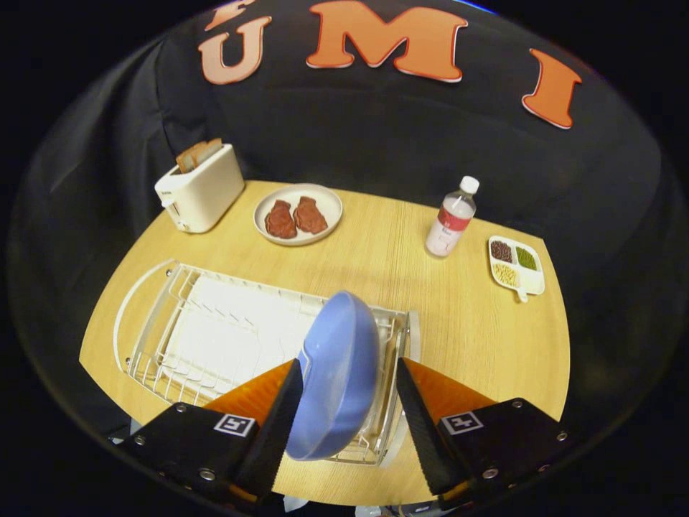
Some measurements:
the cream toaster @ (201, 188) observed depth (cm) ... 40.6
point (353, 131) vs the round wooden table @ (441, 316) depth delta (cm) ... 11.6
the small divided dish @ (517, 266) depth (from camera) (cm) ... 38.6
